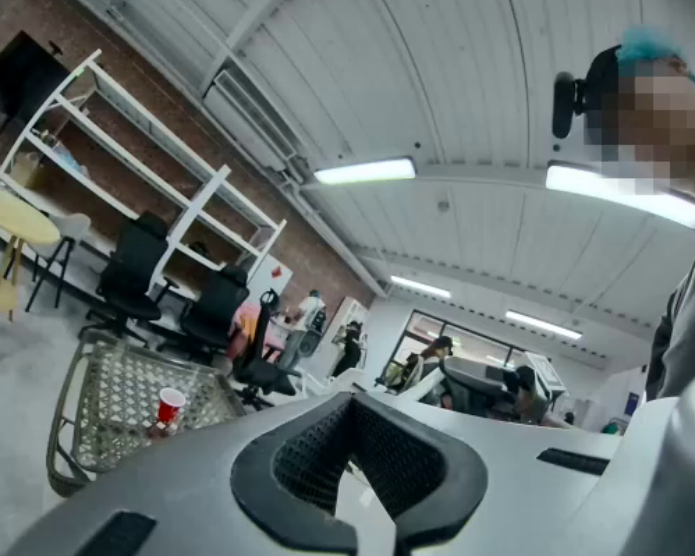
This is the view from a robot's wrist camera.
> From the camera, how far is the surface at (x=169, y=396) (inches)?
17.1 in.
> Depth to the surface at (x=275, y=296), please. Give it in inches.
70.6 in.
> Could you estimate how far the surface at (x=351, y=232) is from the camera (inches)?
163.9 in.
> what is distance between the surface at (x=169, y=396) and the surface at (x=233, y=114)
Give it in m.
2.850 m.
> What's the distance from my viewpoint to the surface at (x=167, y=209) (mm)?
2095 mm.
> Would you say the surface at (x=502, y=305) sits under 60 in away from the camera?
Nope.
